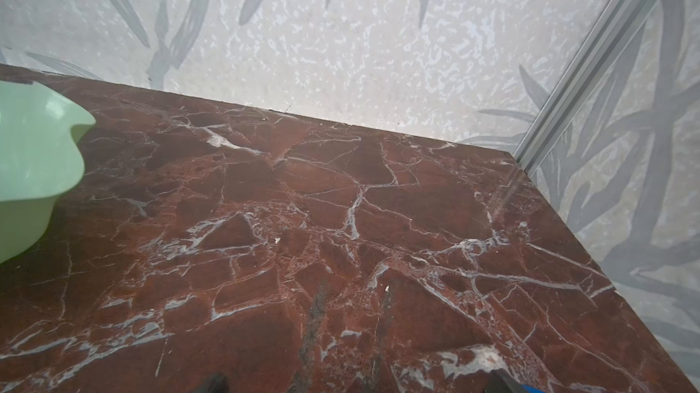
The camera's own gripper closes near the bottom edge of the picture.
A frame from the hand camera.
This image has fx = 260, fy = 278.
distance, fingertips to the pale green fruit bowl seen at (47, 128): 28.2cm
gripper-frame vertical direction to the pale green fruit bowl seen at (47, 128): up
